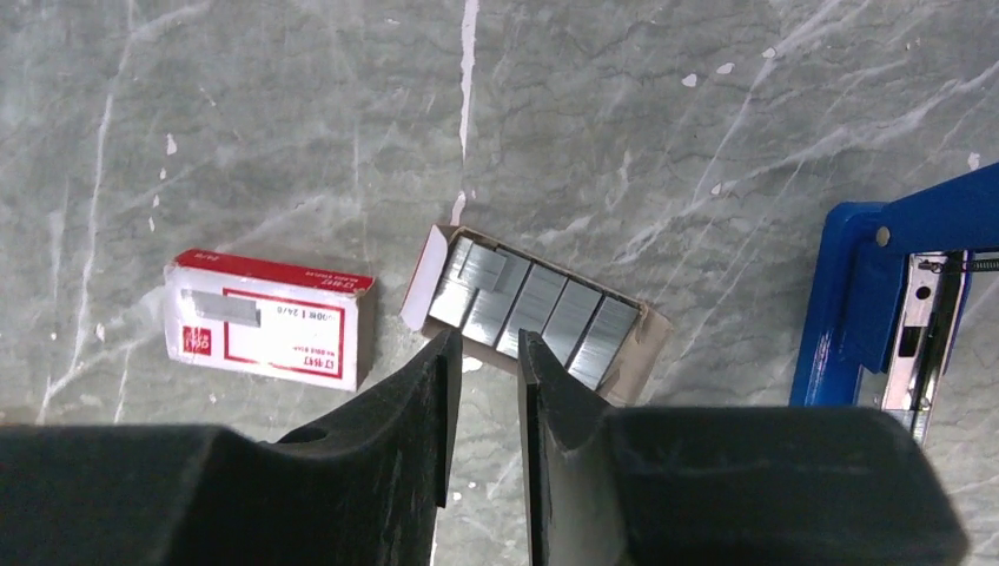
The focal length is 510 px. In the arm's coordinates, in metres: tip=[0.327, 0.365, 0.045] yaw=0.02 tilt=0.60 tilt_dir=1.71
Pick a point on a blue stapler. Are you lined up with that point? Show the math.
Blue stapler: at (900, 247)
Where the gripper would land if lowered vertically: (499, 311)
Gap right in the picture ~ 0.114 m
Gap up in the picture ~ 0.029 m
Picture right, in the arm's axes = (cos(yaw), sin(yaw)) = (cos(0.02), sin(0.02)) = (1.000, 0.020)
Picture up, in the arm's axes = (-sin(yaw), cos(yaw)) = (-0.020, 1.000)
Move = gap right * picture right + gap up * picture up = 0.114 * (1.000, 0.020) + 0.029 * (-0.020, 1.000) = (0.113, 0.031) m
New position = tip + move = (0.327, 0.365) + (0.113, 0.031) = (0.440, 0.396) m
Distance to move = sqrt(0.113**2 + 0.031**2) = 0.117 m
Lined up (within 0.02 m)? 0.117 >= 0.02, so no
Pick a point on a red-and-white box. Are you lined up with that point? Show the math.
Red-and-white box: at (272, 318)
Where the gripper would land if lowered vertically: (499, 311)
Gap right in the picture ~ -0.077 m
Gap up in the picture ~ -0.001 m
Picture right, in the arm's axes = (cos(yaw), sin(yaw)) = (cos(0.02), sin(0.02)) = (1.000, 0.020)
Picture up, in the arm's axes = (-sin(yaw), cos(yaw)) = (-0.020, 1.000)
Move = gap right * picture right + gap up * picture up = -0.077 * (1.000, 0.020) + (-0.001) * (-0.020, 1.000) = (-0.077, -0.003) m
New position = tip + move = (0.327, 0.365) + (-0.077, -0.003) = (0.250, 0.362) m
Distance to move = sqrt((-0.077)**2 + (-0.003)**2) = 0.077 m
Lined up (within 0.02 m)? 0.077 >= 0.02, so no
